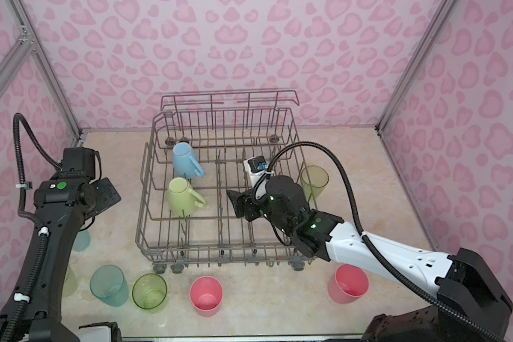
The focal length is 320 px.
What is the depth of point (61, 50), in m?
1.000
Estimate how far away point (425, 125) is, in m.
1.044
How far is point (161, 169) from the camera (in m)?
1.101
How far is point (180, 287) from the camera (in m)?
0.859
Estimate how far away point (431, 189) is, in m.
1.011
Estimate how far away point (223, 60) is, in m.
1.049
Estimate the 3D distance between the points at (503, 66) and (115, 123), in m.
1.168
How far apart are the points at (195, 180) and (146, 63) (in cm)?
41.8
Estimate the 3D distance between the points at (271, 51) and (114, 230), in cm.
74.0
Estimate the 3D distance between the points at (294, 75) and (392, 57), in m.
0.314
